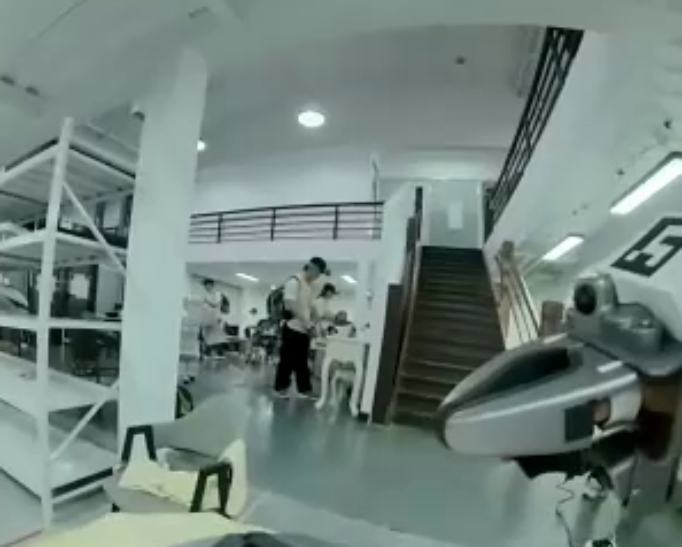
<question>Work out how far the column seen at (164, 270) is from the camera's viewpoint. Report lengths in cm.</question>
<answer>164.2 centimetres</answer>
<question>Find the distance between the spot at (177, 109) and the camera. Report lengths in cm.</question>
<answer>173.2 centimetres</answer>
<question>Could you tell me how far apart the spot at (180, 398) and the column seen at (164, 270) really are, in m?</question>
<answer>0.770 metres</answer>
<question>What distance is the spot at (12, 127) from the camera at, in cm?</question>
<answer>237.6 centimetres</answer>
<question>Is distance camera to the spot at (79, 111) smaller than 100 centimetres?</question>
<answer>no</answer>
